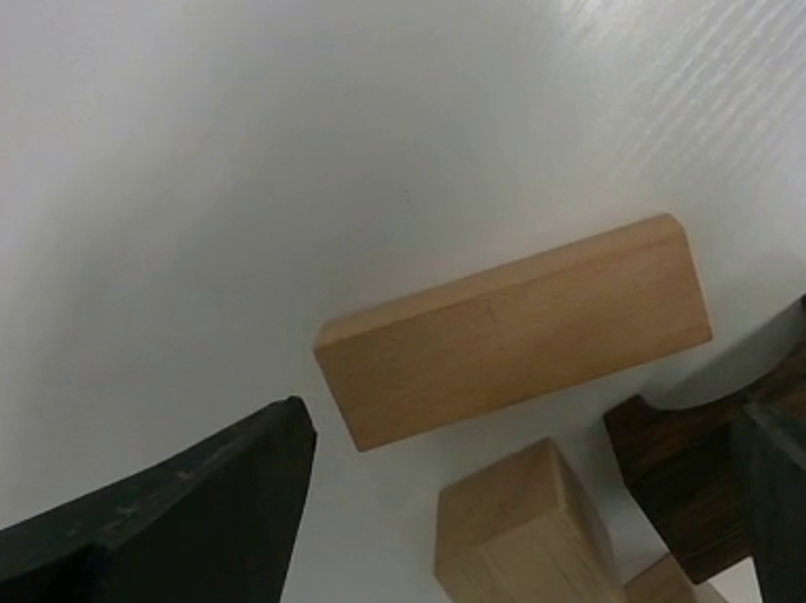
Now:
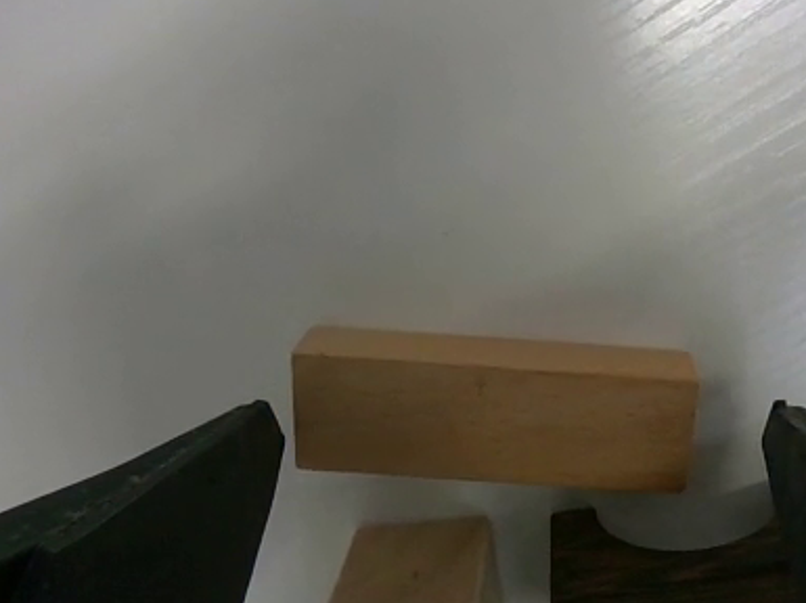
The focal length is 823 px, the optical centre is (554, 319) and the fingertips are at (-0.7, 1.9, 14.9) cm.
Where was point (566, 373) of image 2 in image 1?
[560, 271]
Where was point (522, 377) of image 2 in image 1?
[523, 291]
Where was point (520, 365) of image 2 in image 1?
[517, 281]
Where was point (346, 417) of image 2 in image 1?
[383, 388]
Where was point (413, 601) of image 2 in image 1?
[506, 527]
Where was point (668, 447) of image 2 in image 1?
[683, 301]
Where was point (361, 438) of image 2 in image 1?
[404, 402]
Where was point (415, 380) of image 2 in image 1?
[430, 330]
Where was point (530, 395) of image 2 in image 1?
[536, 304]
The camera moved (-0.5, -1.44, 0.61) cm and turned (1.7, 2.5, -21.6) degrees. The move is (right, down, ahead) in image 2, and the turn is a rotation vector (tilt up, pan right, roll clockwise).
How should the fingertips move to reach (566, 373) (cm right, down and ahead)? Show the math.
Same point in image 1: (560, 271)
Lens distortion: small
With the camera's turn undone = (560, 271) rotated by (-1.7, -2.5, 21.6) degrees = (538, 294)
Shift in y = 294 − 373 = -79 px
Pixels from centre = 294 − 319 = -25 px
Depth = (focal length × move down − pixels from centre × move ahead) / shift = (823 × (-1.44) − (-25) × 0.61) / (-79) = (-1185.12 − (-15.25)) / (-79) = -1169.87 / (-79) = 14.8 cm
Right of the camera = (x − centre x) × depth / focal length = (566 − 554) × 14.8 / 823 = 0.2 cm
Down from the camera = (y − centre y) × depth / focal length = (373 − 319) × 14.8 / 823 = 1.0 cm
From the fingertips = (right, down, depth) − fingertips = (0.2, 1.0, 14.8) − (-0.7, 1.9, 14.9) = (0.9, -0.9, -0.1) cm
Between the fingers? maybe
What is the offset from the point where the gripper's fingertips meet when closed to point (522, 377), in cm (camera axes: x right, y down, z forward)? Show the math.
Same point in image 1: (523, 291)
Lens distortion: small
With the camera's turn undone = (523, 291) rotated by (-1.7, -2.5, 21.6) degrees = (496, 299)
Shift in y = 299 − 377 = -78 px
Pixels from centre = 299 − 319 = -20 px
Depth = (focal length × move down − pixels from centre × move ahead) / shift = (823 × (-1.44) − (-20) × 0.61) / (-78) = (-1185.12 − (-12.2)) / (-78) = -1172.92 / (-78) = 15.0 cm
Right of the camera = (x − centre x) × depth / focal length = (522 − 554) × 15.0 / 823 = -0.6 cm
Down from the camera = (y − centre y) × depth / focal length = (377 − 319) × 15.0 / 823 = 1.1 cm
From the fingertips = (right, down, depth) − fingertips = (-0.6, 1.1, 15.0) − (-0.7, 1.9, 14.9) = (0.1, -0.8, 0.1) cm
Between the fingers? maybe
